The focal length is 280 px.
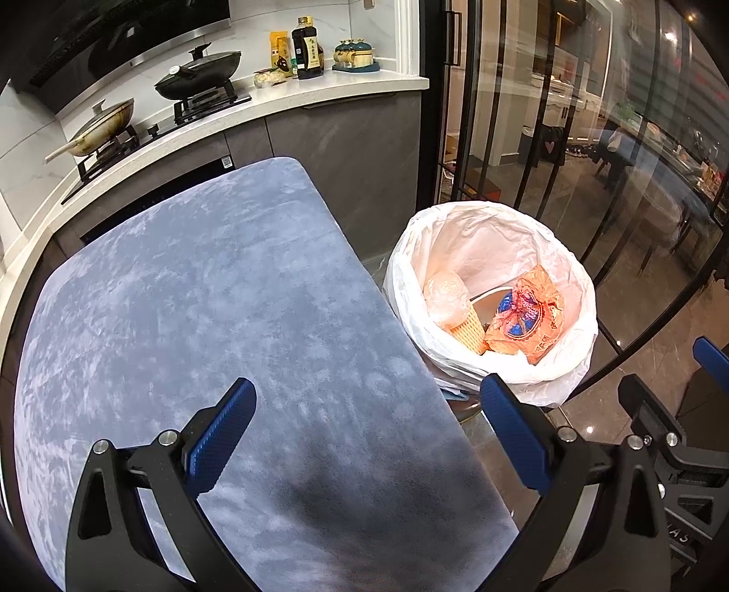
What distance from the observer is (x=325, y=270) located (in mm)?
284

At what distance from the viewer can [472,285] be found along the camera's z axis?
1.429ft

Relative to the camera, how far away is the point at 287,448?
17.9cm

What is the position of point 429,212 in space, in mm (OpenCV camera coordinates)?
(77, -103, 326)

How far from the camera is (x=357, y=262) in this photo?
0.954ft

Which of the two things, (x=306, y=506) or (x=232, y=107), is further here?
(x=232, y=107)

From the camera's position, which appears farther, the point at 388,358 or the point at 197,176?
the point at 197,176

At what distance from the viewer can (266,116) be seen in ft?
2.00

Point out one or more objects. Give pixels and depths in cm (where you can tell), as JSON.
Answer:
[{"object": "black lidded wok", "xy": [200, 79]}, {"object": "round trash bin", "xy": [490, 291]}, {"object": "white kitchen counter", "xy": [318, 89], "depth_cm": 60.8}, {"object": "dark sauce bottle", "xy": [307, 47]}, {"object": "balled clear plastic bag", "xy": [444, 296]}]

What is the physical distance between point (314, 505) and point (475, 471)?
0.12m

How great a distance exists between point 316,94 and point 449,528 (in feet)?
2.88

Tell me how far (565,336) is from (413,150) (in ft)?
2.82

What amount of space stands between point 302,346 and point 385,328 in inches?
2.86

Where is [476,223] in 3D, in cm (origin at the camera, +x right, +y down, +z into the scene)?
(15.4, -10.1, 35.9)

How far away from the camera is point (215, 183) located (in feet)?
1.39

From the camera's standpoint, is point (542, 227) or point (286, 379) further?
point (542, 227)

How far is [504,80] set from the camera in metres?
0.50

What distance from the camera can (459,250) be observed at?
393 mm
